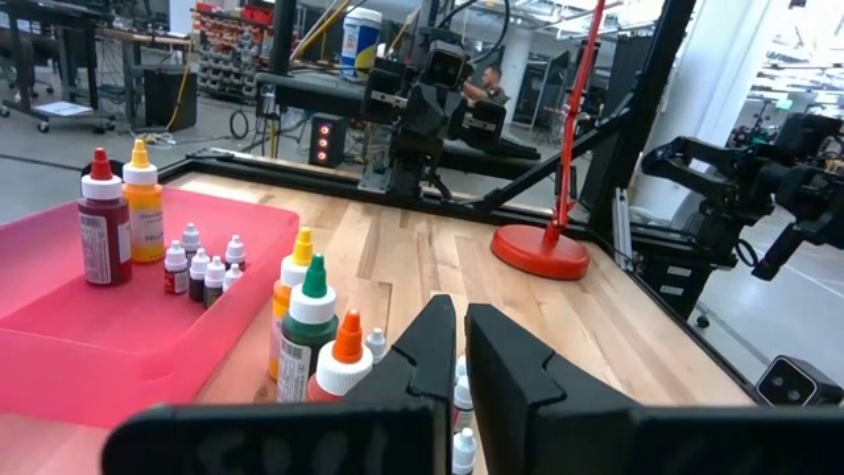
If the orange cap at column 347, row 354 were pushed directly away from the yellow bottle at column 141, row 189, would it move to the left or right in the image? right
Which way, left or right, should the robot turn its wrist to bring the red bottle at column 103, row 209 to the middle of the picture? left
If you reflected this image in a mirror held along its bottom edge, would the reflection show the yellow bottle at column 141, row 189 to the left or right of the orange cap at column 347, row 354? left
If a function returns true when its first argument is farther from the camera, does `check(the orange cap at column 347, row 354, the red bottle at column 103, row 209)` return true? no
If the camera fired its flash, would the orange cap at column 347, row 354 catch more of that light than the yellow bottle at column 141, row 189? yes
